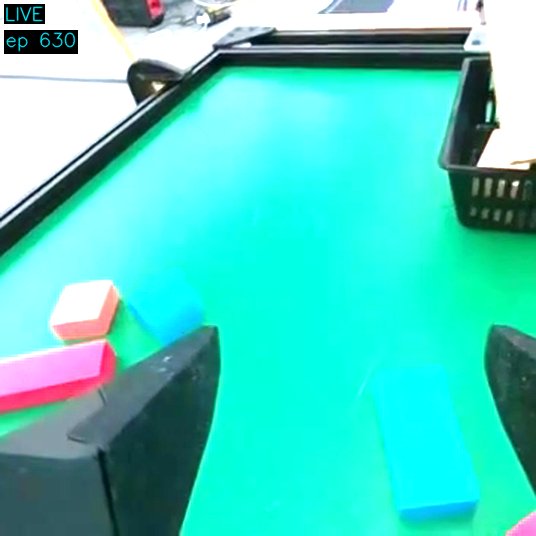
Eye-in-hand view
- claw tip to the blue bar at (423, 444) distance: 106mm
